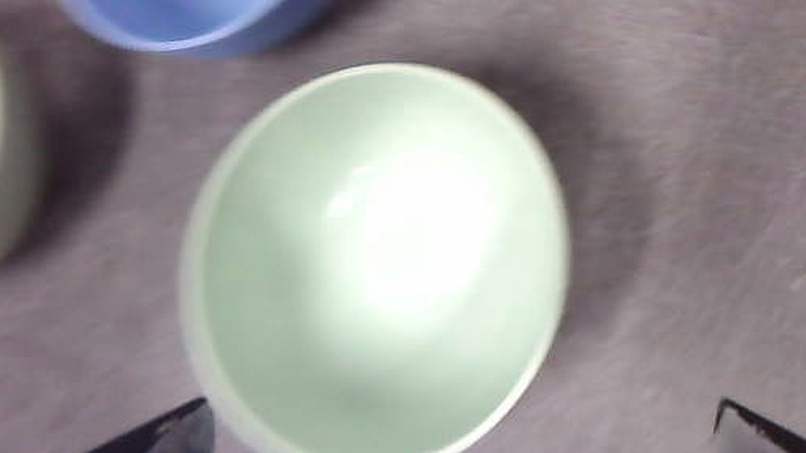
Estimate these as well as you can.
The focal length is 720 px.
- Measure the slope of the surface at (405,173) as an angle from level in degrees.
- 31 degrees
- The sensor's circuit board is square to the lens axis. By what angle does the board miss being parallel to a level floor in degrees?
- 24 degrees
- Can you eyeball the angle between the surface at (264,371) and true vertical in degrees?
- 27 degrees
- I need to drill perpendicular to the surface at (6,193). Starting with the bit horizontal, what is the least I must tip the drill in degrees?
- 6 degrees
